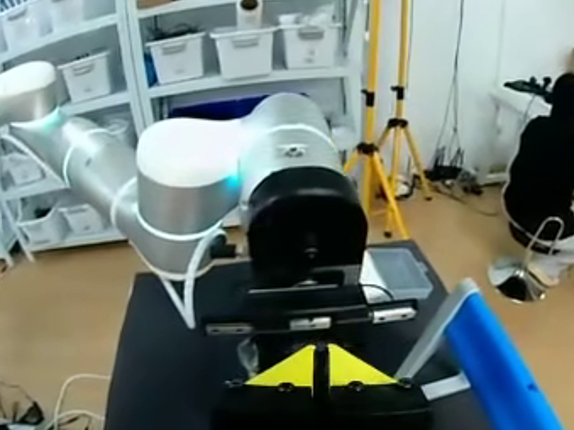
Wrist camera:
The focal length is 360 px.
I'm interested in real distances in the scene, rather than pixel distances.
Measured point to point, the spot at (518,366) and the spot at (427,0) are 8ft apart.
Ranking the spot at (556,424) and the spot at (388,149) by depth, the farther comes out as the spot at (388,149).
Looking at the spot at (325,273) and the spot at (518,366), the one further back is the spot at (518,366).
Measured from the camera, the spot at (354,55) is 7ft away.
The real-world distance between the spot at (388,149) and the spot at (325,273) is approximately 8ft.
